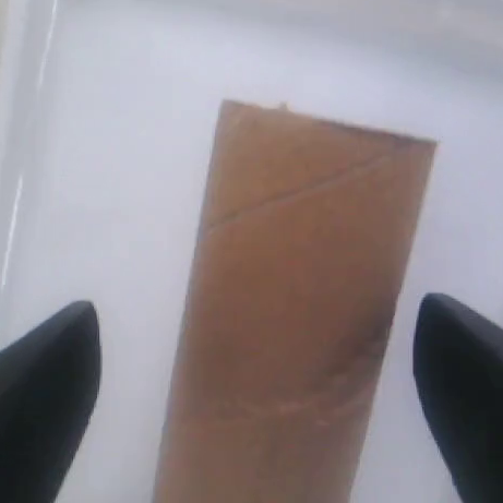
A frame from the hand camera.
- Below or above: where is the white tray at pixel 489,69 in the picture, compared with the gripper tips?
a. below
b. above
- b.
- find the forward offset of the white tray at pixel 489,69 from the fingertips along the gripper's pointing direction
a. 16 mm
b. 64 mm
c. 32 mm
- b.
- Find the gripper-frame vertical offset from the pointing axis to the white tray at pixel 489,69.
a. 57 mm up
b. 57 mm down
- a.
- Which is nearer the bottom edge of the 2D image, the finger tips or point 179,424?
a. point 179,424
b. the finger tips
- a.
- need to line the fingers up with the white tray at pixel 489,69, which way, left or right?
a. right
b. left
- a.
